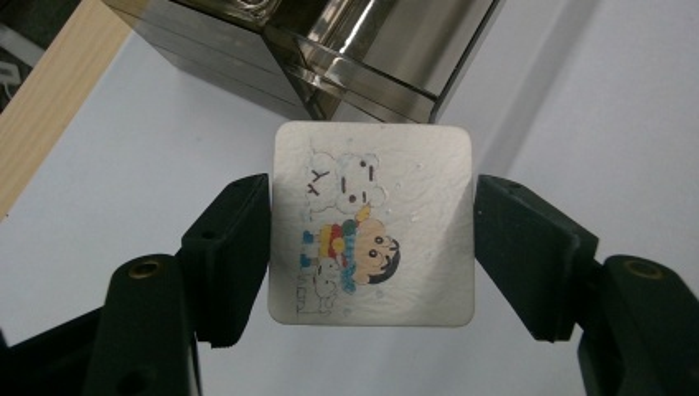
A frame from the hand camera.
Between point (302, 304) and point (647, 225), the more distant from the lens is point (647, 225).
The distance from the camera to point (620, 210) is 19.7 cm.
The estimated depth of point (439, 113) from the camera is 13.7 cm.
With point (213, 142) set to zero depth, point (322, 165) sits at -14.7 cm.
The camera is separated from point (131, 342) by 5.2 cm.
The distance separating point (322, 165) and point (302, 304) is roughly 3.9 cm.
